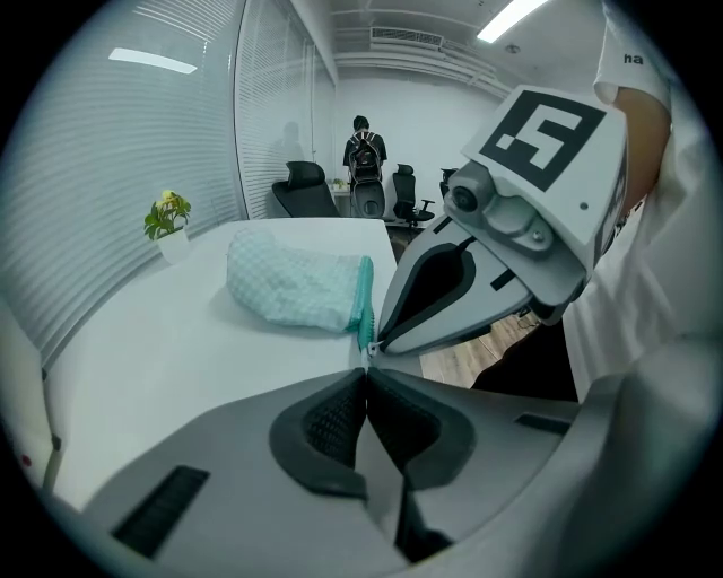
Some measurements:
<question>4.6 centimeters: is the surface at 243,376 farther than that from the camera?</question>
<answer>yes</answer>
